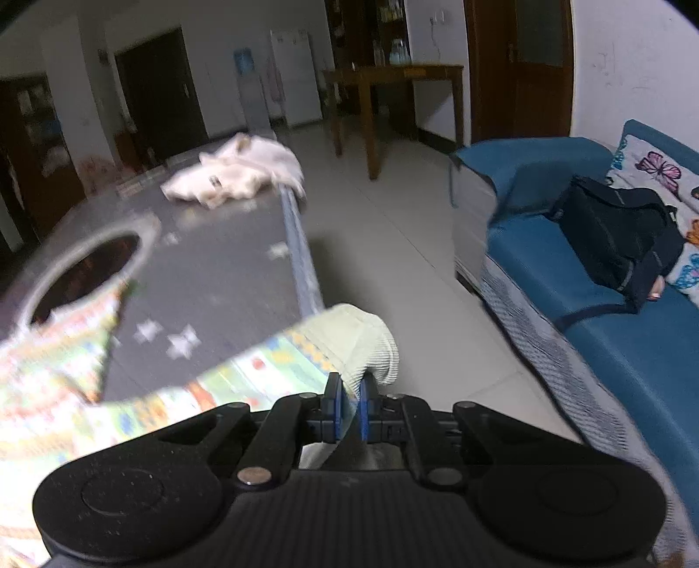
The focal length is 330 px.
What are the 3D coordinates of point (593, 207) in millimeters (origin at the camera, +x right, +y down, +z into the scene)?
(626, -243, 630)

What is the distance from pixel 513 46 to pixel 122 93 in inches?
187.47

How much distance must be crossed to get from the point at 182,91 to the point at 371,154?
3.521 m

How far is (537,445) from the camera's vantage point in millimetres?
60

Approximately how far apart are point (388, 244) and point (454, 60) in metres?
1.542

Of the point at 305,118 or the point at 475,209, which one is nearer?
the point at 475,209

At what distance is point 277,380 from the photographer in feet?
0.561

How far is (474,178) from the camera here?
0.875 meters

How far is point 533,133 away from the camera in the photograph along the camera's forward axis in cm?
157.5

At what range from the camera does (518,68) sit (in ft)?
4.729

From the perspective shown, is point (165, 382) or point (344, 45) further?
point (344, 45)

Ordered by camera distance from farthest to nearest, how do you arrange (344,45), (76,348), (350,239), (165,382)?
(344,45) > (350,239) > (76,348) > (165,382)

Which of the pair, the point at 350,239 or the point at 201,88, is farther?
the point at 201,88

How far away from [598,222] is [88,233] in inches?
45.78

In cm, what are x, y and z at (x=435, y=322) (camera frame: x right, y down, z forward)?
(30.4, 7.1, 111.8)

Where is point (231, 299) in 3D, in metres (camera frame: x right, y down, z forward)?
(-0.100, -0.002, 0.263)

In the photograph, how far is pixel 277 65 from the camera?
3.328 m

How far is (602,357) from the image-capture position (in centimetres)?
53.9

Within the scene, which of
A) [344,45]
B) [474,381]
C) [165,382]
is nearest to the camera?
[165,382]

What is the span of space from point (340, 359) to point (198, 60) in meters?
5.057

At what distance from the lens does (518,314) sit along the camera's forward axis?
0.822 m

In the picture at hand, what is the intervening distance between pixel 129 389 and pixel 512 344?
3.435ft

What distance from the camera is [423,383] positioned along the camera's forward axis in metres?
0.940
